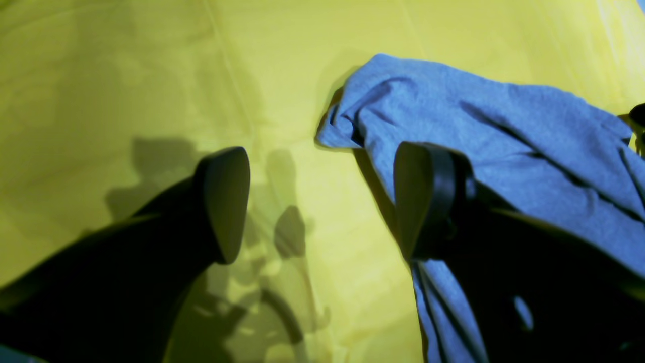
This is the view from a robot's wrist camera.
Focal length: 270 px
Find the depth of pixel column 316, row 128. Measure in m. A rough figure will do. 0.27 m
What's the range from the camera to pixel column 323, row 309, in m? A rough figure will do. 0.24 m
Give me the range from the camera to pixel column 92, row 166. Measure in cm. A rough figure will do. 22 cm
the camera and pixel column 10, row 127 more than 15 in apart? no
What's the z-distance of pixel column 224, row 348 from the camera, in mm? 223 mm
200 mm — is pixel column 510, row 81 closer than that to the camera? no
